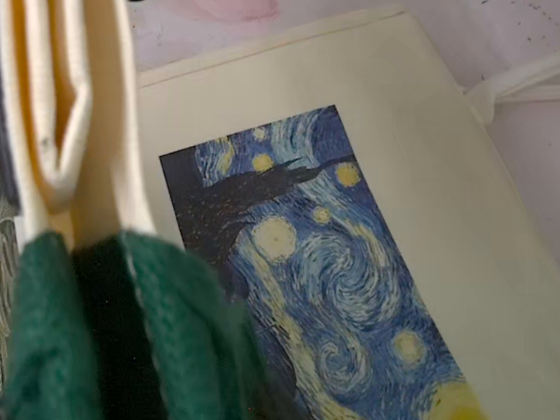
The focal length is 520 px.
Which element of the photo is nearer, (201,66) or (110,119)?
(110,119)

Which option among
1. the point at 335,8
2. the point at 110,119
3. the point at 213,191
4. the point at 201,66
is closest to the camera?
the point at 110,119

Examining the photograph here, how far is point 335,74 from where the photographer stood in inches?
17.08

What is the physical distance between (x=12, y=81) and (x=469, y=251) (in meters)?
0.382

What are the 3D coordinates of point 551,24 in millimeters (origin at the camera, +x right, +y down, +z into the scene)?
(217, -149, 493)

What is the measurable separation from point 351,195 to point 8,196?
353 mm

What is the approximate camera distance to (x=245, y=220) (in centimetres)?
39.0

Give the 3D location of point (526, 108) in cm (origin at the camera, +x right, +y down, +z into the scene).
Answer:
(18.1, -7.8, 46.2)

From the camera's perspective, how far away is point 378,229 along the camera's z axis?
408 millimetres

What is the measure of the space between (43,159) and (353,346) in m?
0.334

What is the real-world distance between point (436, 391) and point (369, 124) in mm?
172

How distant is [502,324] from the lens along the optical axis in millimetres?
399

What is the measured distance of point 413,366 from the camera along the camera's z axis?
38.3cm

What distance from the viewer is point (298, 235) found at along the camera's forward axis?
39.5 cm

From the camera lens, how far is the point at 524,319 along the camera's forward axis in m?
0.401

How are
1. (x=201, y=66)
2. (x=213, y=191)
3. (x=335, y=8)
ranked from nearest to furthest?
(x=213, y=191) < (x=201, y=66) < (x=335, y=8)

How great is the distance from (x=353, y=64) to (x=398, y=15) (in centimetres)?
5.6

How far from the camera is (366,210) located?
41.1 cm

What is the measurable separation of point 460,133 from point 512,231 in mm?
72

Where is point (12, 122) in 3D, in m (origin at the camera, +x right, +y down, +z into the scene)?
(-0.039, -0.012, 0.070)

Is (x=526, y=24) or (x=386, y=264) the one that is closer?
(x=386, y=264)

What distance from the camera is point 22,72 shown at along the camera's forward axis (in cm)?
7.4

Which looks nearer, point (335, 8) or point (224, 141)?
point (224, 141)
